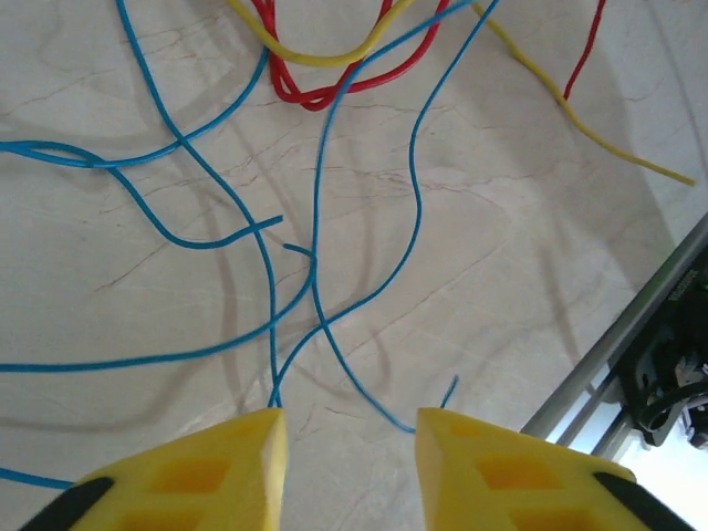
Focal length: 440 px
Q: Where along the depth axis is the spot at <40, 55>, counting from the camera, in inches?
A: About 4.4 inches.
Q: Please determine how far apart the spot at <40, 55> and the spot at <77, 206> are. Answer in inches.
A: I get 1.6 inches.
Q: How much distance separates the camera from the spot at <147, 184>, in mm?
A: About 127 millimetres.
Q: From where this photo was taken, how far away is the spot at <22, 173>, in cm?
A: That's 11.1 centimetres.
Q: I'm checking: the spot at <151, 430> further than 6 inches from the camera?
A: no
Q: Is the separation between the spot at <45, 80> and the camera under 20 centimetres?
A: yes
